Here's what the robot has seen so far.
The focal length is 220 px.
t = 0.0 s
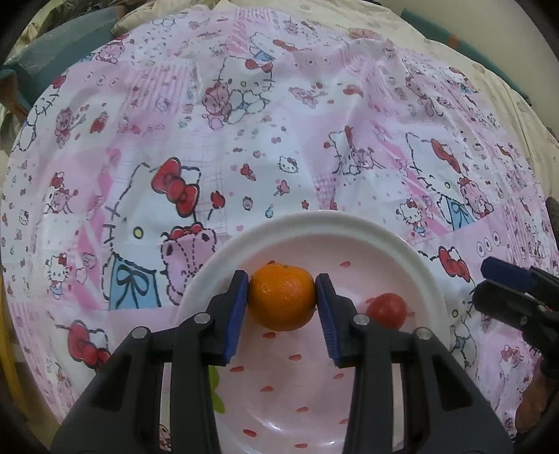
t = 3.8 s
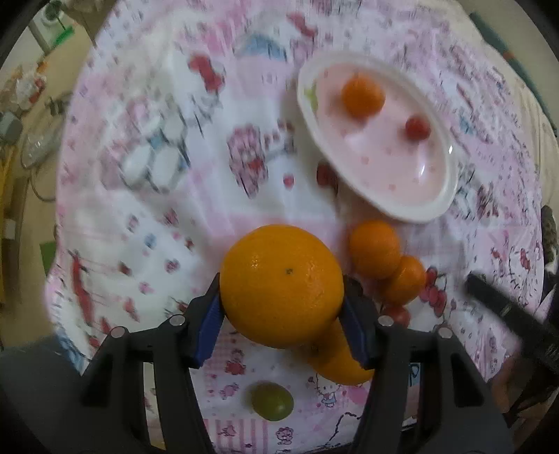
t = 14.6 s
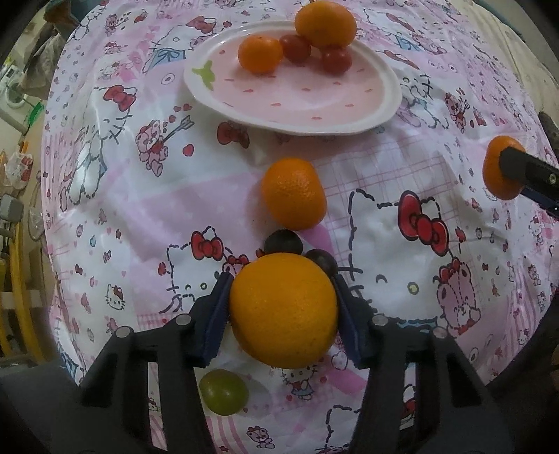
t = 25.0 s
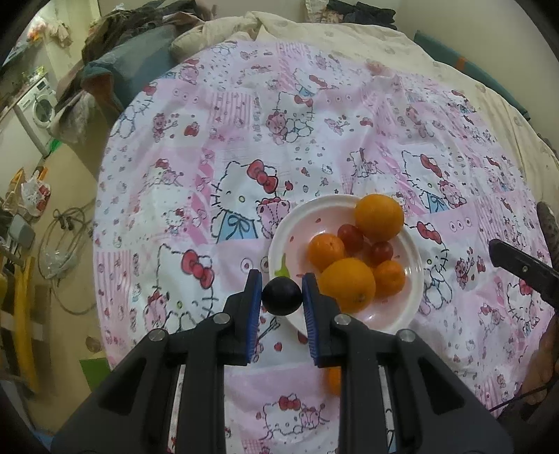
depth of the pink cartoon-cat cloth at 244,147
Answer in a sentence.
I'd estimate 33.6 cm.

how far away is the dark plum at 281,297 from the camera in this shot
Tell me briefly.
Depth: 11.5 cm.

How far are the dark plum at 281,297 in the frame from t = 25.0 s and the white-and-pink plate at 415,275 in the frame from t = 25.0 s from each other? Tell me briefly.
approx 21.1 cm

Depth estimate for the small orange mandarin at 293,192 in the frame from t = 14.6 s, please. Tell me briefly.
Looks like 11.5 cm.

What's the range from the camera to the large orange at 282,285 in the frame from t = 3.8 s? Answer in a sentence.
The large orange at 282,285 in the frame from t = 3.8 s sits about 8.5 cm away.

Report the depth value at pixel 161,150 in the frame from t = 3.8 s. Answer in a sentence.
I'd say 12.4 cm.

